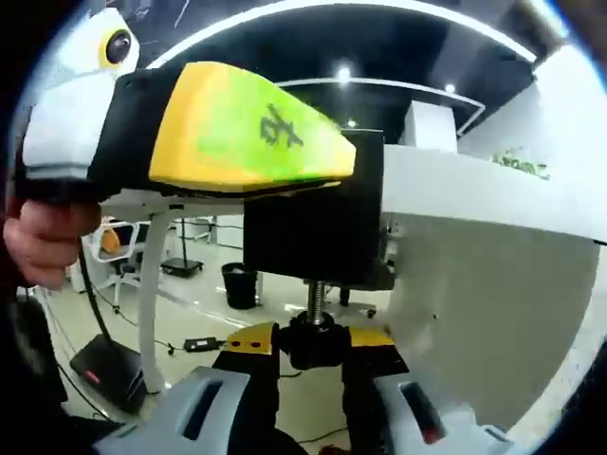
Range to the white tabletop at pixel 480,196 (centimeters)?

5.3 cm

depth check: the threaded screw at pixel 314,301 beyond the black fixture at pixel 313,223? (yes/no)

yes

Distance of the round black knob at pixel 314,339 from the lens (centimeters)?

8.7 cm

